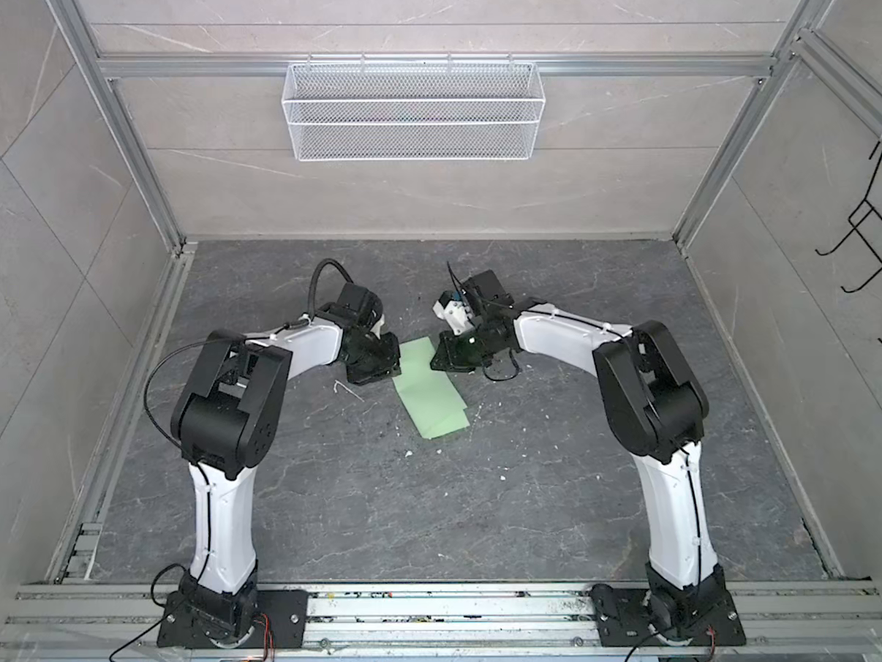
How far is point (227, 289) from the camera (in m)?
1.139
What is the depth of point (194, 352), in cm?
103.5
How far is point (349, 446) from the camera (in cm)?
91.6
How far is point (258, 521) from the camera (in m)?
0.838
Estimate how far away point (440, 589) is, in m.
0.778
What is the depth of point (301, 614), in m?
0.752
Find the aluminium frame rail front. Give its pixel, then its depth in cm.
(66, 619), 76.0 cm
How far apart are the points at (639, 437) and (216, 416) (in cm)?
44.6
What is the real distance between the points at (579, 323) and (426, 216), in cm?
62.2
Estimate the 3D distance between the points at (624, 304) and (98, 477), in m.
1.055
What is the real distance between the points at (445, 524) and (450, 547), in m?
0.035
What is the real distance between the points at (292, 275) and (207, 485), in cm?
64.7
